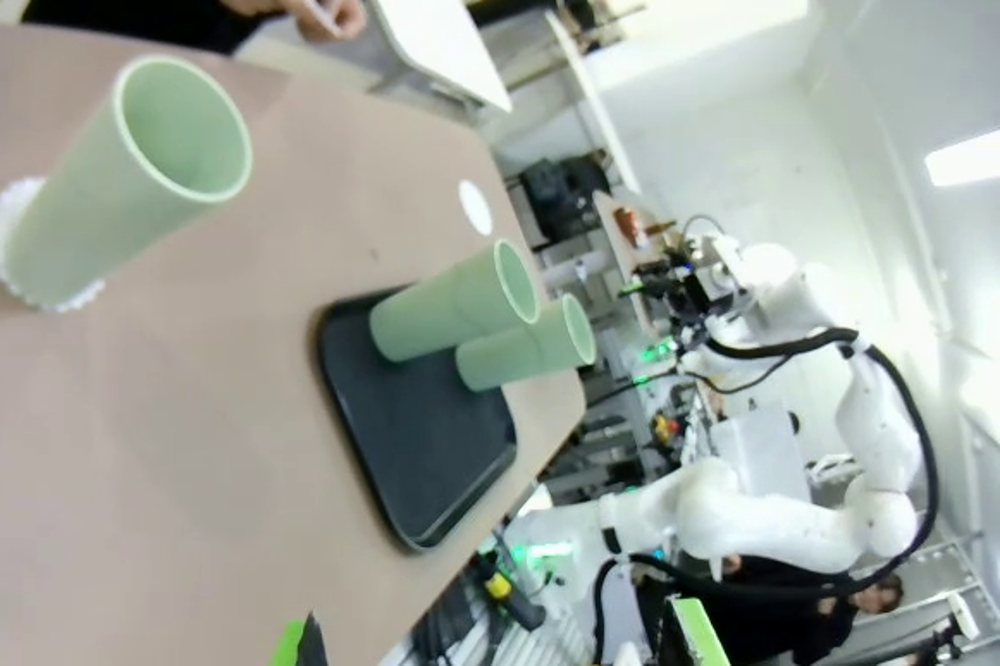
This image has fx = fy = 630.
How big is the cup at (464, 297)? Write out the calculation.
Actual size ≈ 17.3 cm
Opposite edges: (370, 329), (528, 276)
Apparent size = √((528 - 370)² + (329 - 276)²) = 167 px
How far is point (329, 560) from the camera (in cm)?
50.3
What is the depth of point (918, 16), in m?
2.113
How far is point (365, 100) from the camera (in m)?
0.794
